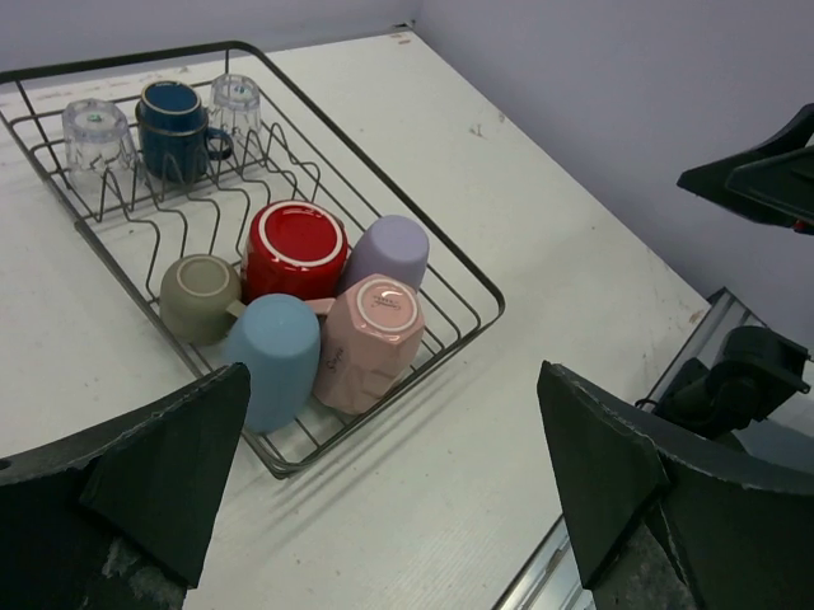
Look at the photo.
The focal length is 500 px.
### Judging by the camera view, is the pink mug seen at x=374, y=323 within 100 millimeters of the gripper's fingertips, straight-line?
nope

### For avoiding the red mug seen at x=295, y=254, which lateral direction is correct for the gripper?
right

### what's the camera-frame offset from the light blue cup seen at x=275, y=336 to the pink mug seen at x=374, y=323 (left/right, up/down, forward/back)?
right by 64 millimeters, up by 8 millimeters, forward by 29 millimeters

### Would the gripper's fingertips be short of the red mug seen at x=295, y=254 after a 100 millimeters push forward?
yep

